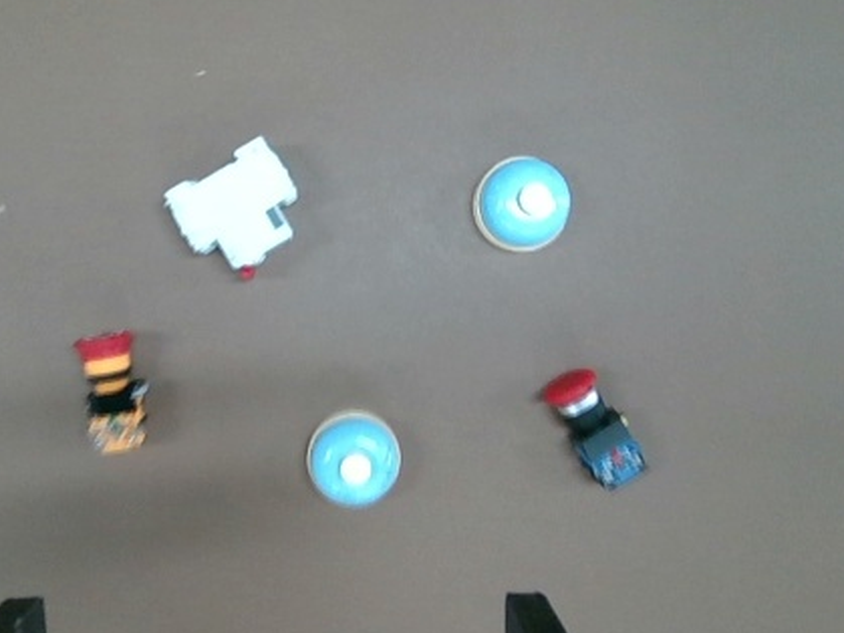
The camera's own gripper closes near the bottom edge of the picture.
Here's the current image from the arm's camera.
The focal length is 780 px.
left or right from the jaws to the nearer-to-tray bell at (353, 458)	right
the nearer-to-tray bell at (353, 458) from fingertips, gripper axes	right: 0.032 m, down: 0.069 m, forward: 0.350 m
